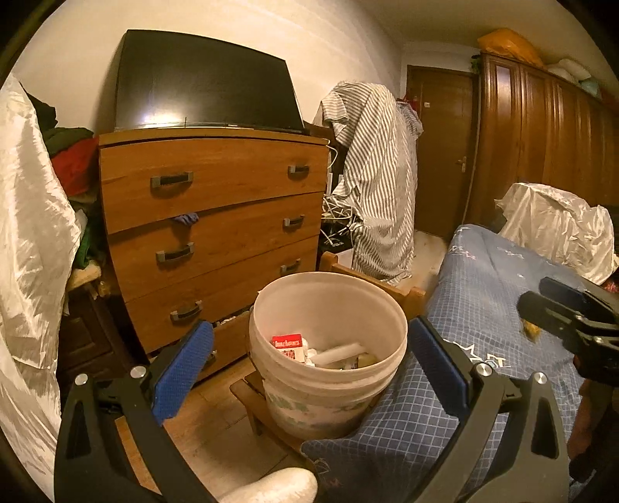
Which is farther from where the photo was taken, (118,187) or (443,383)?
(118,187)

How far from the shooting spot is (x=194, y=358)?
85mm

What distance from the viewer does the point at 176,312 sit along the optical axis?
534mm

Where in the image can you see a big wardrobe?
(549, 143)

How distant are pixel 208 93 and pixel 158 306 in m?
0.670

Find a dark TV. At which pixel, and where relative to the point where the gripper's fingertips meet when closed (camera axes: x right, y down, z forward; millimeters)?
(205, 87), offset (-353, -600, 450)

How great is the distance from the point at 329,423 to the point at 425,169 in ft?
8.431

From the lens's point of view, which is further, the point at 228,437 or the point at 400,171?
the point at 400,171

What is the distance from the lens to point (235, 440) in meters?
0.499

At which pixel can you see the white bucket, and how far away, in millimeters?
(329,305), 443 millimeters

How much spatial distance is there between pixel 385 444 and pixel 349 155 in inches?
52.16

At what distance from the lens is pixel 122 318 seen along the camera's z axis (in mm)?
443

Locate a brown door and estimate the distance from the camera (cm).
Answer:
(441, 151), 206.2 cm

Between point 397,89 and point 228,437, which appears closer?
point 228,437

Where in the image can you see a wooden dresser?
(217, 232)

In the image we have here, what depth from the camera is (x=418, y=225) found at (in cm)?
246.3

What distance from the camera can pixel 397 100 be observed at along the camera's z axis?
201.4cm

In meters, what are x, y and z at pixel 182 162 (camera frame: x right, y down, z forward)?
(-0.273, -0.200, 0.418)

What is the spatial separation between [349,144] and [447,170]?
1422mm

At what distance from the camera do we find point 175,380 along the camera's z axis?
0.225 ft

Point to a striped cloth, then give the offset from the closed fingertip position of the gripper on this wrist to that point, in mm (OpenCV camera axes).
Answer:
[381,182], offset (393, -459, 1125)

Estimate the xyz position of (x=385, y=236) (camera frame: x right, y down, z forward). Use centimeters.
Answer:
(41.5, -11.7, 129.6)

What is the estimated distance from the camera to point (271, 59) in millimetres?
803
